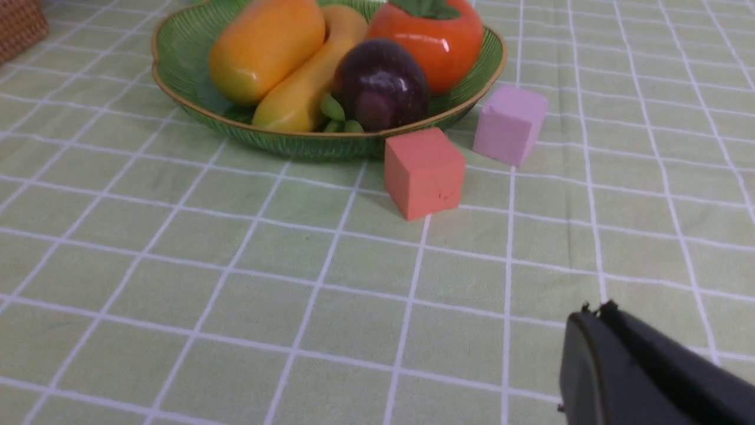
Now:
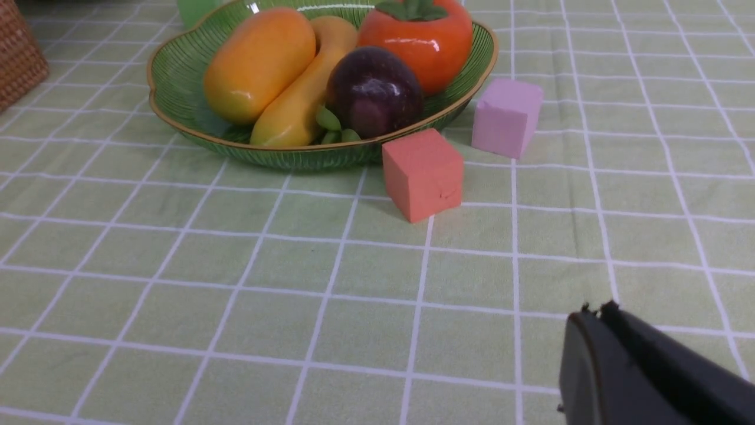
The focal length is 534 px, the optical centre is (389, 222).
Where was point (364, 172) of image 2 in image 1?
[364, 166]
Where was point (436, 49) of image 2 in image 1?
[446, 49]
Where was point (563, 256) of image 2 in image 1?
[556, 265]
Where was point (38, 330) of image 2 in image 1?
[20, 295]
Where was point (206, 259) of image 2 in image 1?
[198, 237]
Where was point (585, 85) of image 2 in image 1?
[588, 101]
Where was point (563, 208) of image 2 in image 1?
[558, 218]
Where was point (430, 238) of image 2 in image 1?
[425, 236]
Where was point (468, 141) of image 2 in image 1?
[470, 145]
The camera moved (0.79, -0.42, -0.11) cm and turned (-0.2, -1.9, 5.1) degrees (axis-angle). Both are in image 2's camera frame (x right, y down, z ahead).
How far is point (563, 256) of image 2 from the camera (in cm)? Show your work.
In image 1: (556, 265)
Lens distortion: small
Corrected for the turn = (556, 265) rotated by (0.2, 1.9, -5.1) degrees = (579, 248)
Disparity in x = 579 − 563 = 16 px
Pixels from centre = 579 − 389 = 190 px
Depth = (focal length × move right − pixels from centre × move ahead) ÷ disparity = (534 × 0.79 − 190 × (-0.11)) ÷ 16 = (421.86 − (-20.9)) ÷ 16 = 442.76 ÷ 16 = 27.7 cm
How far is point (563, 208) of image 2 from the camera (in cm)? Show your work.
In image 1: (558, 218)
Lens distortion: small
Corrected for the turn = (558, 218) rotated by (0.2, 1.9, -5.1) degrees = (577, 200)
Disparity in x = 577 − 563 = 14 px
Pixels from centre = 577 − 389 = 188 px
Depth = (focal length × move right − pixels from centre × move ahead) ÷ disparity = (534 × 0.79 − 188 × (-0.11)) ÷ 14 = (421.86 − (-20.68)) ÷ 14 = 442.54 ÷ 14 = 31.6 cm
